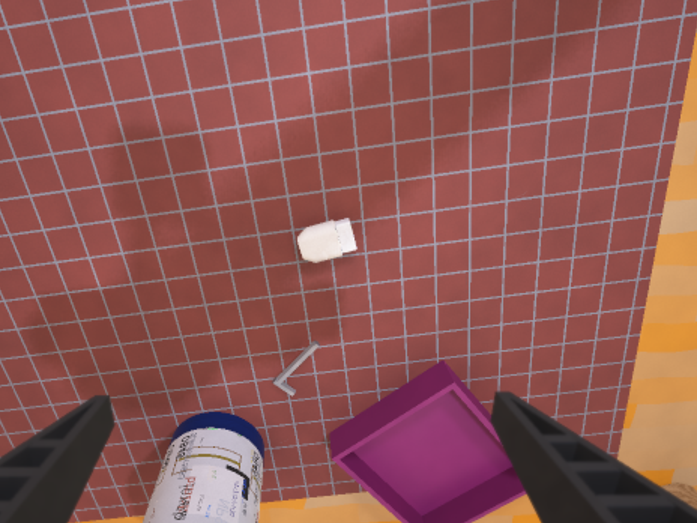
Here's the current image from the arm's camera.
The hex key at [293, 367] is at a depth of 283 millimeters.
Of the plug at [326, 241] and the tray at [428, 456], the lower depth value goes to the plug.
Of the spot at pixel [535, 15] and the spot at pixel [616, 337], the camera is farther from the spot at pixel [616, 337].
